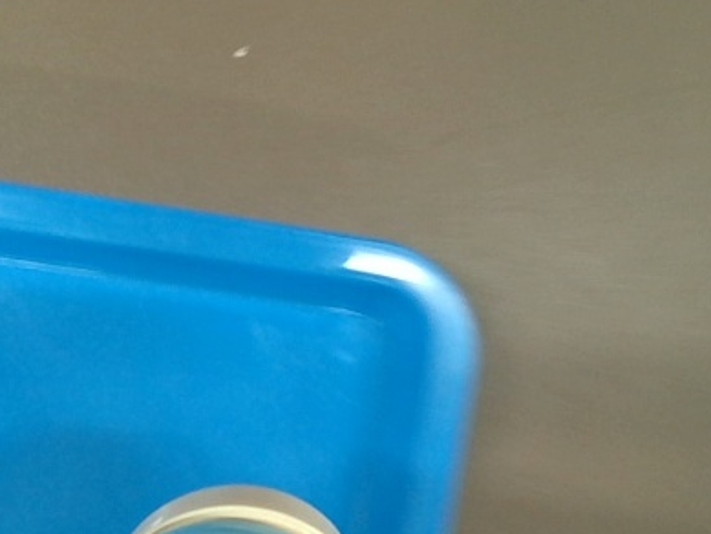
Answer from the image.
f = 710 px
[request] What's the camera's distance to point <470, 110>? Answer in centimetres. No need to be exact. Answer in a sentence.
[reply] The distance from the camera to point <470, 110> is 27 centimetres.
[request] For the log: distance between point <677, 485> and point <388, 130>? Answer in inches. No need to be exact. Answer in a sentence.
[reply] Taking depth into account, point <677, 485> and point <388, 130> are 7 inches apart.
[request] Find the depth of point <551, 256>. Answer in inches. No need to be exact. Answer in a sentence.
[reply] From the lens, point <551, 256> is about 11 inches away.
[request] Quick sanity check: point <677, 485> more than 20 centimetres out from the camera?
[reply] Yep.
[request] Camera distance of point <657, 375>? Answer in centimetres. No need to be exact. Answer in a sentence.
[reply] In camera coordinates, point <657, 375> has a depth of 28 centimetres.
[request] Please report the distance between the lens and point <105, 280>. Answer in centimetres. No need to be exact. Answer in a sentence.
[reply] Along the camera's viewing axis, point <105, 280> is 24 centimetres out.
